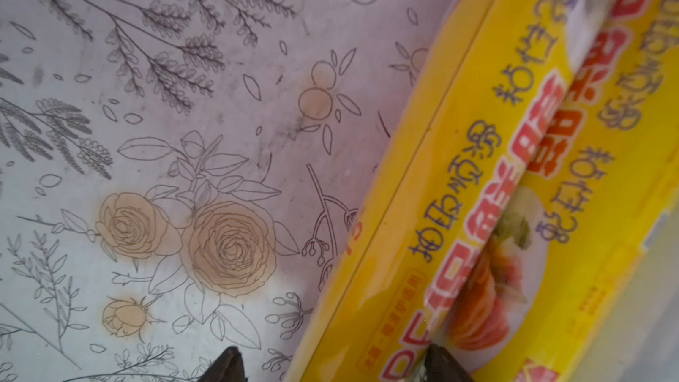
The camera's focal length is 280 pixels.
In the gripper's own frame, what is the left/right and up/down move toward the outer roll at column 416, row 205, in centimetres? No need to be exact.
Answer: You'd go 2 centimetres to the right and 5 centimetres up.
